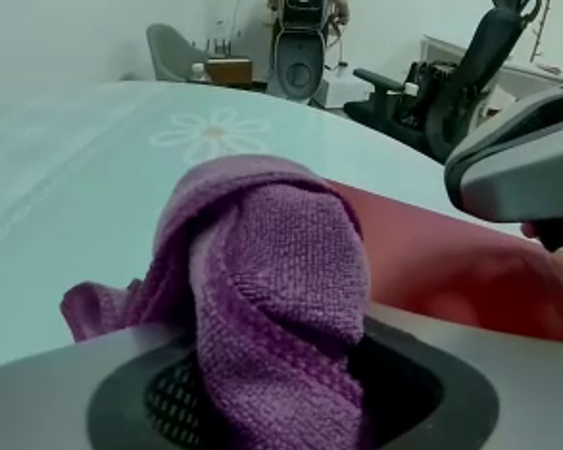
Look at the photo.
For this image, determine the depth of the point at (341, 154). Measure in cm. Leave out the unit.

33.9

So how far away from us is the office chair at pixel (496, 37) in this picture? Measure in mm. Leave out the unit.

705

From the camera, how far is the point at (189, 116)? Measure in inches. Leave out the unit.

15.0

